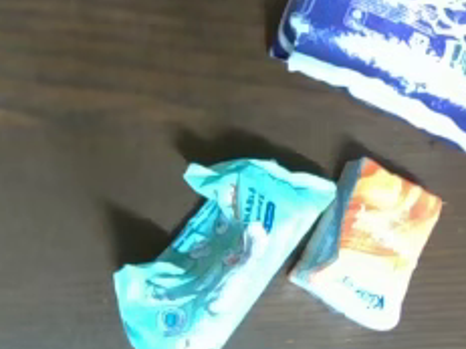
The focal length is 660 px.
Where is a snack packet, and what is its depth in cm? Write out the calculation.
Location: (356, 267)
Opposite edges: (338, 310), (404, 181)
Apparent size = sqrt((404 - 338)^2 + (310 - 181)^2) = 145 px
Actual size ≈ 7.3 cm
Depth = focal length * actual size / apparent size = 660 * 7.3 / 145 = 33.2 cm
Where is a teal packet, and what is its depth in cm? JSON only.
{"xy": [186, 293], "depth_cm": 29.5}
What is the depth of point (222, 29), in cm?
37.2
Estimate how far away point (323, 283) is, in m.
0.317
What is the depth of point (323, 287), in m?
0.318
